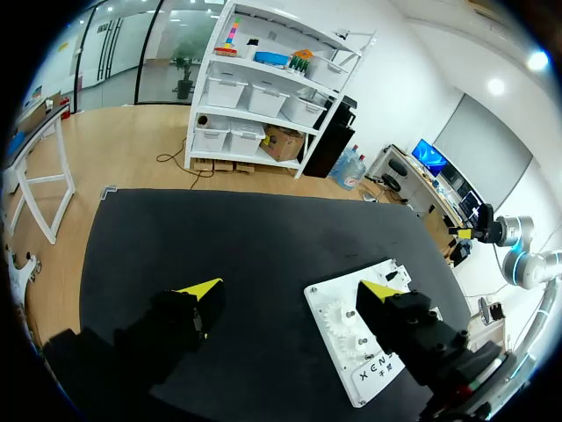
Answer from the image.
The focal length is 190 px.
* **depth of the surface at 393,180:** 2.081 m
* **line length the surface at 258,158 to the board at 324,304:** 1.480 m
* **the board at 324,304 distance from viewpoint:** 0.277 m
* **the surface at 242,329 range from camera:** 0.210 m
* **straight-line distance the surface at 186,92 to the surface at 427,235:** 3.167 m
* **further back: the surface at 186,92 or the surface at 427,235:** The surface at 186,92
* **3D distance between the surface at 344,207 and the surface at 309,189:** 1.293 m
* **foreground pick, the surface at 258,158 vs the surface at 344,207:** The surface at 344,207
